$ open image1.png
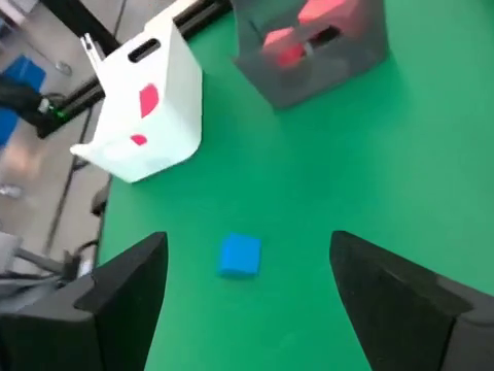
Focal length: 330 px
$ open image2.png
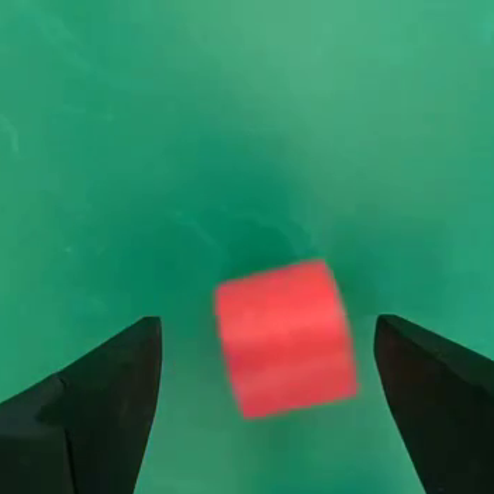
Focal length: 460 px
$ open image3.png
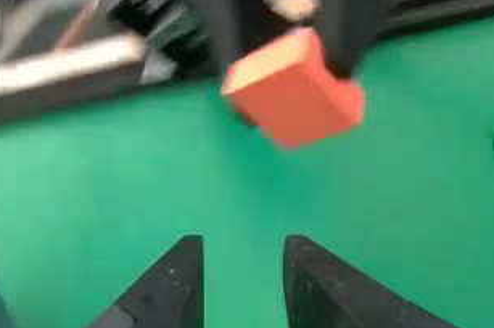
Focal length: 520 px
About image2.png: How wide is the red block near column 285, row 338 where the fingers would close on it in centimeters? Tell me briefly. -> Something like 2.4cm.
